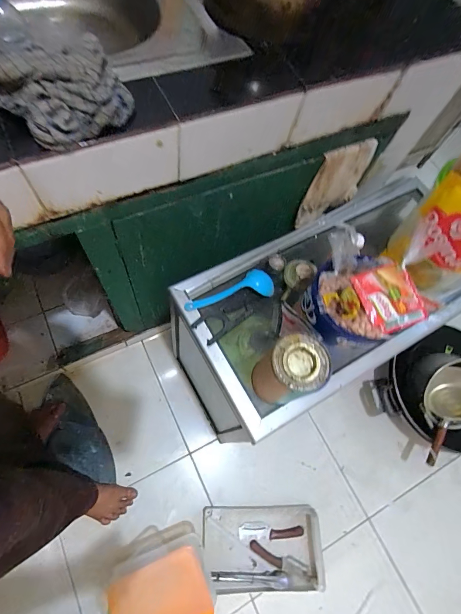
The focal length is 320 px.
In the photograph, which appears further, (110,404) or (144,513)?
(110,404)

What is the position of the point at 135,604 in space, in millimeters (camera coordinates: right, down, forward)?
(-223, 697, 724)

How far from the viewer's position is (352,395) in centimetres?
115.1

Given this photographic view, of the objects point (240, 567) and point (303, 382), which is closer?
point (303, 382)

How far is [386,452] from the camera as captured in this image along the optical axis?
1.089 metres

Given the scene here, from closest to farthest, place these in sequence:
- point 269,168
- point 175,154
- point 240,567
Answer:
point 175,154
point 269,168
point 240,567

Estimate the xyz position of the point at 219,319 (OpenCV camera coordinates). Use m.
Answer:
(-0.024, 0.025, 0.618)

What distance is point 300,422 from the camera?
1.079 meters

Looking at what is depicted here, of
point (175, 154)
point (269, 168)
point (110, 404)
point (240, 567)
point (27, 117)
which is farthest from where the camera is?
point (110, 404)

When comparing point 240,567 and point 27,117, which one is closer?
point 27,117

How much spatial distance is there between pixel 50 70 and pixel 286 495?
1105 millimetres

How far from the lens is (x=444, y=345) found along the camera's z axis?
108.3cm

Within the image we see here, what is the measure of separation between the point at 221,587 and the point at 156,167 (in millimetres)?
1048

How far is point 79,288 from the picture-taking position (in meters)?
0.966

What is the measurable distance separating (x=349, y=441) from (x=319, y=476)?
16.5 cm

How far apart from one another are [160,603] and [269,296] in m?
0.762

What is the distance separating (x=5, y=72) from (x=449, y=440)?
1.334 metres

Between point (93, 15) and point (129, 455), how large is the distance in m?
1.109

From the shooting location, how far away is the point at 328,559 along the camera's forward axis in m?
0.951

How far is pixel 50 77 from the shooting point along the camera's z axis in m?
0.353

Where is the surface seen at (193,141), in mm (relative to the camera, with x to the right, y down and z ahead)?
(-53, -234, 454)

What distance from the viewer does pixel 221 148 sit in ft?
1.624

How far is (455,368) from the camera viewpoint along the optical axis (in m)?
1.083
